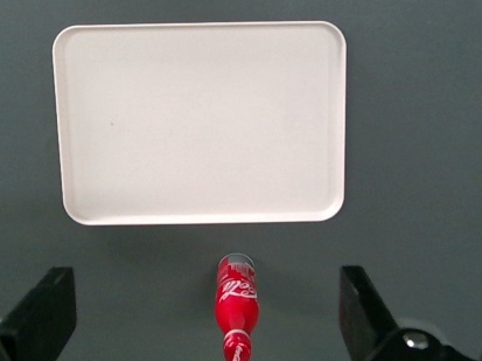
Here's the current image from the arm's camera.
Input: would 6 inches of forward travel leave the gripper short of the bottle
(A) No
(B) Yes
Output: (B) Yes
Input: Give me the in-plane correction for aiming the gripper at the bottle.
(A) right 0.6 inches; down 8.0 inches
(B) right 0.6 inches; up 8.0 inches
Output: (A) right 0.6 inches; down 8.0 inches
